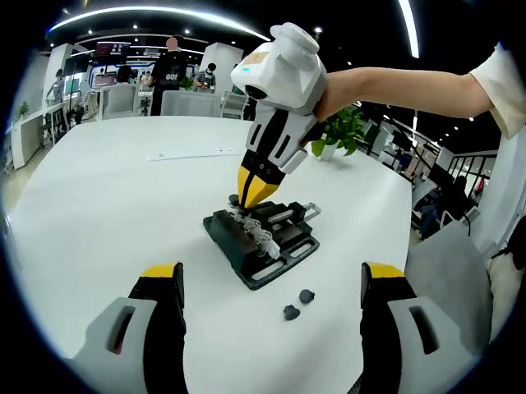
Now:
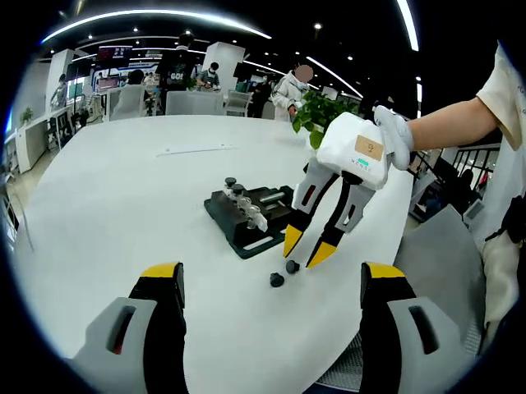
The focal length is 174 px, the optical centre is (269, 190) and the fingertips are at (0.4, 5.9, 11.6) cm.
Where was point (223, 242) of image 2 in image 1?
[229, 270]
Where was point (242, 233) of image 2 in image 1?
[251, 261]
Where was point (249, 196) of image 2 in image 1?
[257, 218]
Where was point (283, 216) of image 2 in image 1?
[294, 238]
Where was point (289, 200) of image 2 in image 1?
[299, 219]
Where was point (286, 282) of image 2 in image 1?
[301, 314]
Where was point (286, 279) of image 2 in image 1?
[301, 311]
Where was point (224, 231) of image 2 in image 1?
[229, 258]
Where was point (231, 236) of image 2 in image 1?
[238, 265]
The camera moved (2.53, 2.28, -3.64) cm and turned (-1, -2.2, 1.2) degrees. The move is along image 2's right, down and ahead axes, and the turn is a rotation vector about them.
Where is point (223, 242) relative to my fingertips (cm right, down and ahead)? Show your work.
In image 1: (229, 270)
Lens distortion: too large to triangulate
Estimated depth ~ 24.1 cm
Right of the camera ~ -6.7 cm
Down from the camera ~ 7.7 cm
From the fingertips = (right, down, depth) - fingertips = (-6.7, 7.7, 24.1) - (0.4, 5.9, 11.6) = (-7.1, 1.8, 12.5) cm
Would the fingertips close on that exact spot? no
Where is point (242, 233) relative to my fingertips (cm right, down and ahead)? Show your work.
In image 1: (251, 261)
Lens distortion: too large to triangulate
Estimated depth ~ 23.6 cm
Right of the camera ~ -3.8 cm
Down from the camera ~ 6.0 cm
From the fingertips = (right, down, depth) - fingertips = (-3.8, 6.0, 23.6) - (0.4, 5.9, 11.6) = (-4.2, 0.1, 12.0) cm
Would the fingertips close on that exact spot? no
